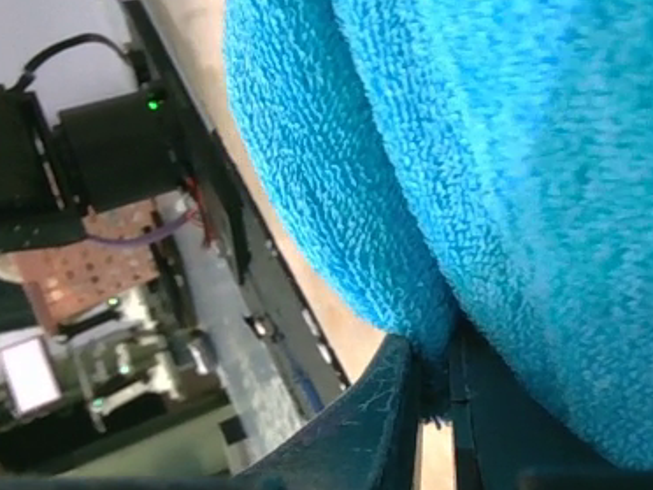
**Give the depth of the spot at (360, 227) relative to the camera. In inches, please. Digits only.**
5.0

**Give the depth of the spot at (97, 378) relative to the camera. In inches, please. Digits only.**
138.3

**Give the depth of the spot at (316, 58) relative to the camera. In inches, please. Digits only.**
4.6

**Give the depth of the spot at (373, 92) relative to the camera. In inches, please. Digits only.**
4.5

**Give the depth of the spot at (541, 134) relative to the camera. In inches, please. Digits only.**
3.5

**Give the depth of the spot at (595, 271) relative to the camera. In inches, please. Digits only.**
3.6

